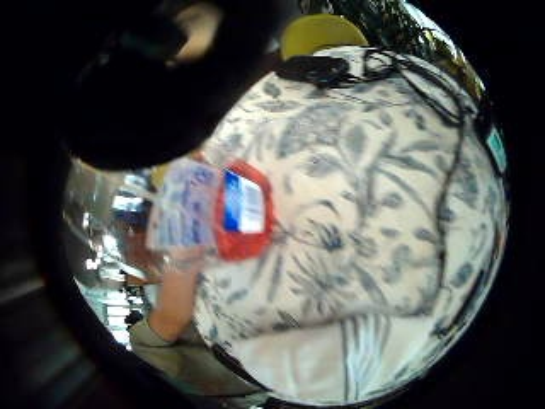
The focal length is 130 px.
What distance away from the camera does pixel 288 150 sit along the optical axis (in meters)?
0.178

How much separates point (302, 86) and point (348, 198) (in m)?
0.229

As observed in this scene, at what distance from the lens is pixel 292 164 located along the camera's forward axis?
0.559 feet

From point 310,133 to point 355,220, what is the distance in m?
0.126

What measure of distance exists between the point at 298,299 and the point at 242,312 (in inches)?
3.72

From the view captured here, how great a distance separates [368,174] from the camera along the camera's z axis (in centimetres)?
12.8

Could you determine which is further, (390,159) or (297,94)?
(297,94)

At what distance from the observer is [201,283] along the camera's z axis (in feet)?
0.628

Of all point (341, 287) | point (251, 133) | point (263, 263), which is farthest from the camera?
point (251, 133)

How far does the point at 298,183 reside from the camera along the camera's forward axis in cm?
16.1

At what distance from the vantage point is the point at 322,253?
0.430 ft

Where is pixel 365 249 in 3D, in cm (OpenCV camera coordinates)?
(9.0, 5.5, 11.3)

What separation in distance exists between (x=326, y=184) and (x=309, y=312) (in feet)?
0.498

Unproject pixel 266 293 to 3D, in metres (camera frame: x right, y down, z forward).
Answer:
(-0.013, 0.125, 0.144)

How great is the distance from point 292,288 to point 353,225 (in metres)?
0.100

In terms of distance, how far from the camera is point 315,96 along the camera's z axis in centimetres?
18.4

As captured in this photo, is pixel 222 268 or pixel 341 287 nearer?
pixel 341 287

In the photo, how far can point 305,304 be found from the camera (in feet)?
0.399

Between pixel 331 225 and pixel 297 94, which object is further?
pixel 297 94

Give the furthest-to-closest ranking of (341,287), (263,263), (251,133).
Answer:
(251,133)
(263,263)
(341,287)

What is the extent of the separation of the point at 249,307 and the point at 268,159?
0.216 meters

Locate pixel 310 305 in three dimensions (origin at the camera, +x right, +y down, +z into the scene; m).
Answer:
(0.038, 0.125, 0.119)

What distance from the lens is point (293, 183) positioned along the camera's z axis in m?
0.163
